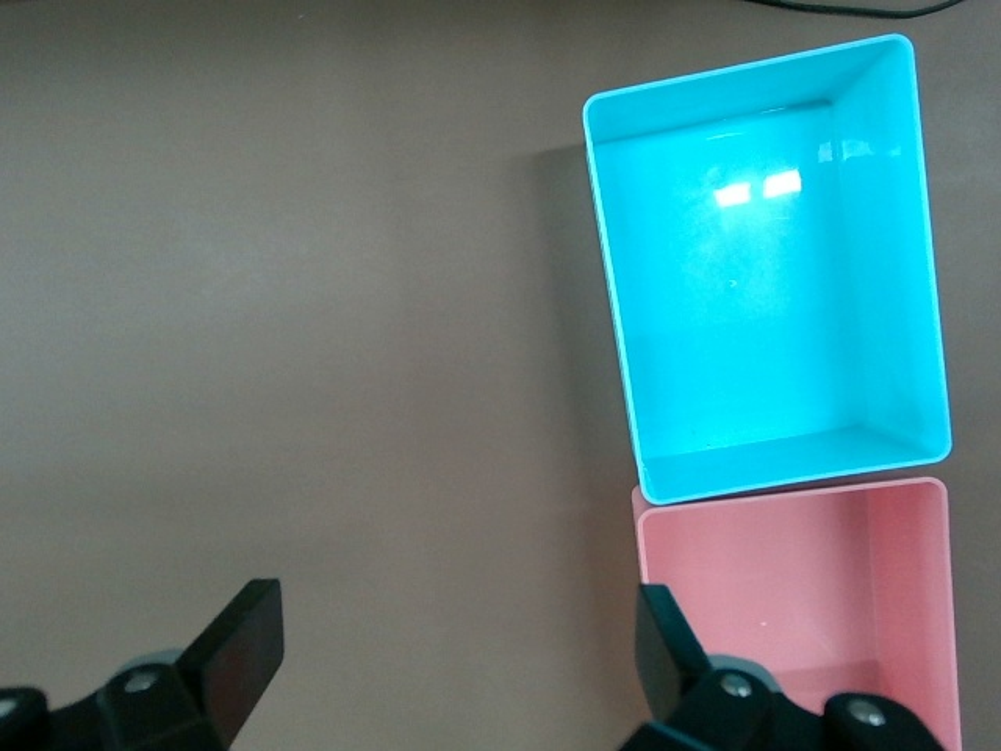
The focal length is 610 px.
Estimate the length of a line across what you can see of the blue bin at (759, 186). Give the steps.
Physical size ≈ 32.1 cm
Opposite edges: (744, 64), (807, 478)
Size in pixels = √((807 − 744)² + (478 − 64)²) = 419 px
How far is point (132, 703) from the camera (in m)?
0.101
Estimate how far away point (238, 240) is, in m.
0.584
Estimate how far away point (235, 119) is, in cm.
57.2
